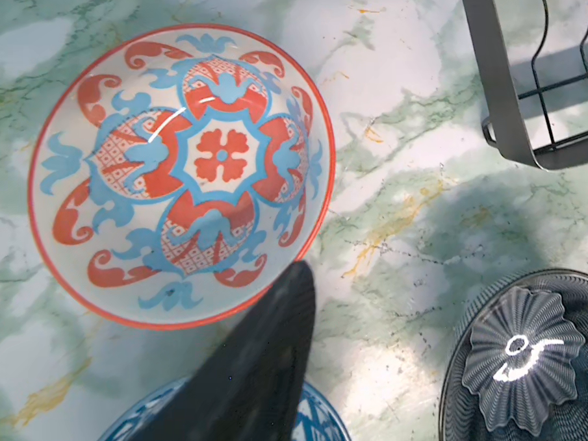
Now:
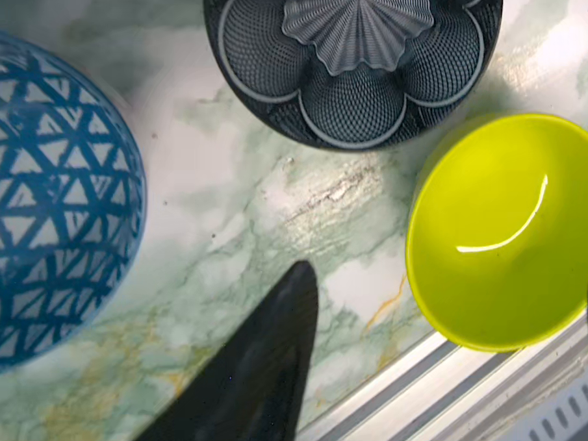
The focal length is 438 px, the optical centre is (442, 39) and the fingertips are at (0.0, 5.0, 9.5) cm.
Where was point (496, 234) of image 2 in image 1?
out of view
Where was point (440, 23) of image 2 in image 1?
[585, 401]
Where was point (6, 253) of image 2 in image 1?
out of view
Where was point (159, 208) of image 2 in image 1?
out of view
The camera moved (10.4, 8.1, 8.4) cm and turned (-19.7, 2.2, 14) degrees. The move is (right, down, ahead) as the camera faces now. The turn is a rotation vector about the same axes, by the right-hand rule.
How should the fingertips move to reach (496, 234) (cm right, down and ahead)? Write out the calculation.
Match in image 1: out of view, so can't triangulate
Depth ≈ 25.5 cm
Right of the camera ≈ 3.1 cm
Down from the camera ≈ 10.7 cm
Offset = (right, down, depth) − fingertips = (3.1, 10.7, 25.5) − (0.0, 5.0, 9.5) = (3.1, 5.7, 16.0) cm
Would closing now pinch that exact spot? no
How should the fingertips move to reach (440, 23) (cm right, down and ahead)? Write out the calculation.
Match in image 1: (585, 401)
Lens distortion: small
Without the rotation = (585, 401) rotated by (19.7, -2.2, -14) degrees = (596, 163)
Parallax in x = 596 − 440 = 156 px
Pixels from centre = 596 − 442 = 154 px
Depth = (focal length × move right − pixels from centre × move ahead) ÷ parallax = (438 × 10.4 − 154 × 8.4) ÷ 156 = (4555.2 − 1293.6) ÷ 156 = 3261.6 ÷ 156 = 20.9 cm
Right of the camera = (x − centre x) × depth ÷ focal length = (440 − 442) × 20.9 ÷ 438 = -0.1 cm
Down from the camera = (y − centre y) × depth ÷ focal length = (23 − 39) × 20.9 ÷ 438 = -0.8 cm
Offset = (right, down, depth) − fingertips = (-0.1, -0.8, 20.9) − (0.0, 5.0, 9.5) = (-0.1, -5.8, 11.4) cm
Would closing now pinch that exact spot? no
